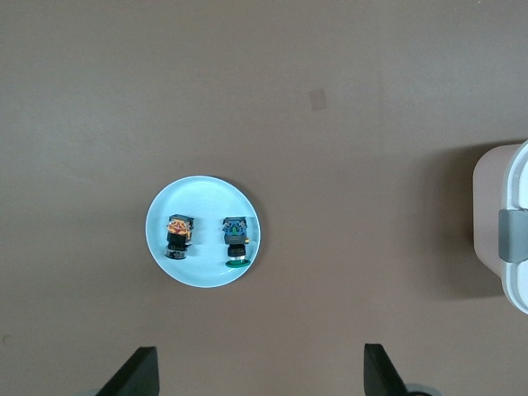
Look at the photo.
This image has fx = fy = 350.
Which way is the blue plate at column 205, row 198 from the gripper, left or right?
left
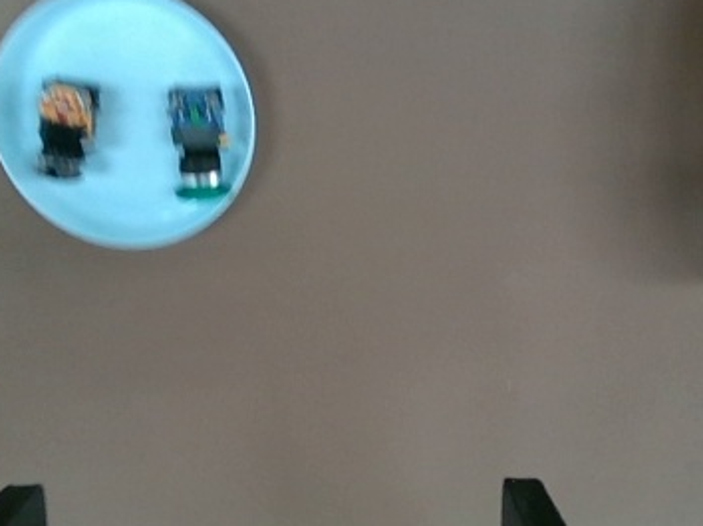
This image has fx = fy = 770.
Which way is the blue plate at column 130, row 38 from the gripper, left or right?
left
